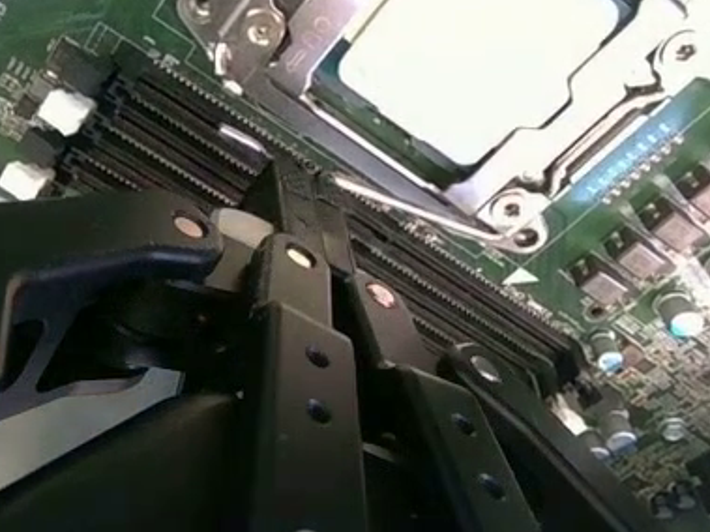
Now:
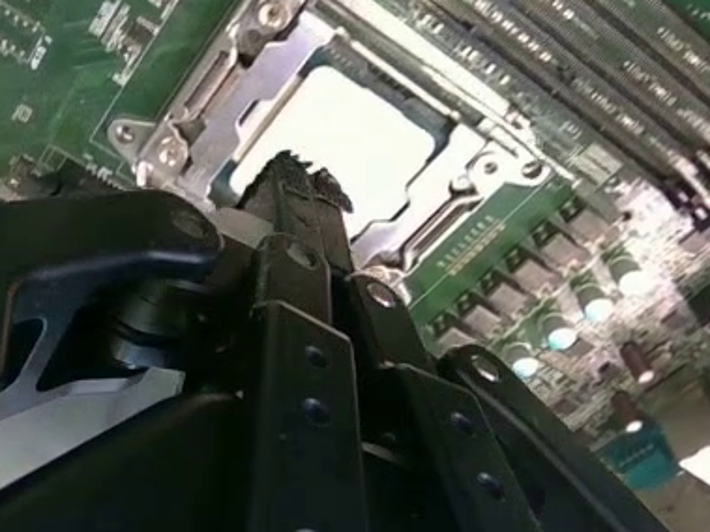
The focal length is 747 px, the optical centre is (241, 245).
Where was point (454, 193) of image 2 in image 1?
[629, 91]
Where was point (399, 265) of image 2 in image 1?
[544, 188]
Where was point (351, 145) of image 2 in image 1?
[502, 19]
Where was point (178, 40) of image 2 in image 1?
out of view
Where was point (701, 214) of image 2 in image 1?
out of view
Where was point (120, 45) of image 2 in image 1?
out of view
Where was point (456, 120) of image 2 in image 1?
out of view
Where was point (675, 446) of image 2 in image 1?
out of view
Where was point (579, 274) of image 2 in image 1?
out of view
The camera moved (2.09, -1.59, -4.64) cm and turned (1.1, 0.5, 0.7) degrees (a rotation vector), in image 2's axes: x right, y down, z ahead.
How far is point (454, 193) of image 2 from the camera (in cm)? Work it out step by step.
Match in image 1: (629, 91)
Lens distortion: small
Without the rotation = (629, 91) rotated by (-1.1, -0.5, -0.7) degrees = (618, 102)
Parallax in x = 618 − 454 = 164 px
Pixels from centre = 618 − 241 = 377 px
Depth = (focal length × move right − pixels from centre × move ahead) / parallax = (747 × 2.09 − 377 × (-4.64)) / 164 = (1561.23 − (-1749.28)) / 164 = 3310.51 / 164 = 20.2 cm
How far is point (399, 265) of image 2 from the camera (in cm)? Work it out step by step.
Match in image 1: (544, 188)
Lens distortion: small
Without the rotation = (544, 188) rotated by (-1.1, -0.5, -0.7) degrees = (535, 199)
Parallax in x = 535 − 399 = 136 px
Pixels from centre = 535 − 241 = 294 px
Depth = (focal length × move right − pixels from centre × move ahead) / parallax = (747 × 2.09 − 294 × (-4.64)) / 136 = (1561.23 − (-1364.16)) / 136 = 2925.39 / 136 = 21.5 cm
